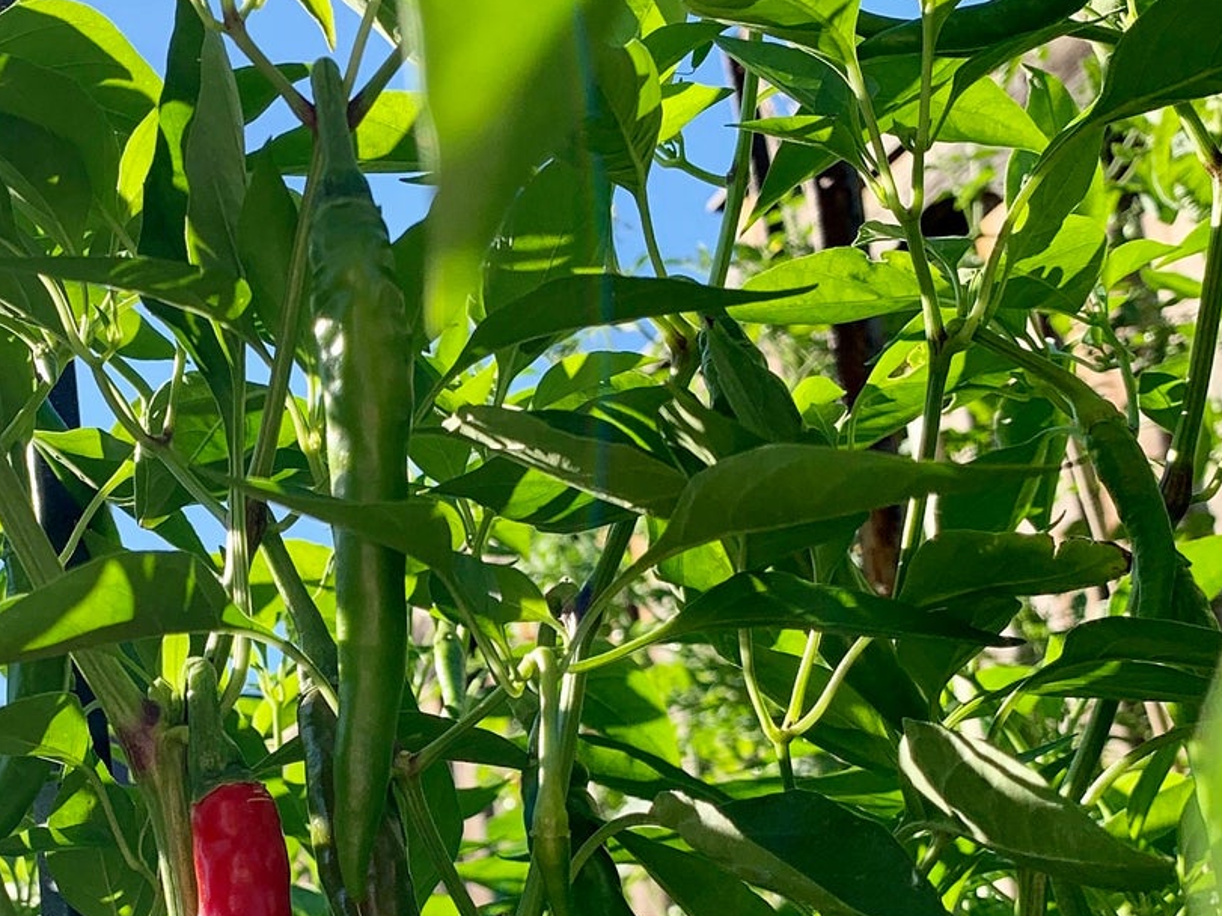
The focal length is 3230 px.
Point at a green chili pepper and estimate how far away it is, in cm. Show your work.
Position in the image: (363, 467)
Edges: (329, 61), (363, 880)
Size in the image = √((363 - 329)² + (880 - 61)²) = 820 px
Real size ≈ 12.3 cm
Distance from the camera = focal length × real size / size in the image = 3230 × 12.3 / 820 = 48.5 cm
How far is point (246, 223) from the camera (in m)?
0.528
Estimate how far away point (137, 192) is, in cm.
58.3
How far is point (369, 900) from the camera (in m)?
0.493
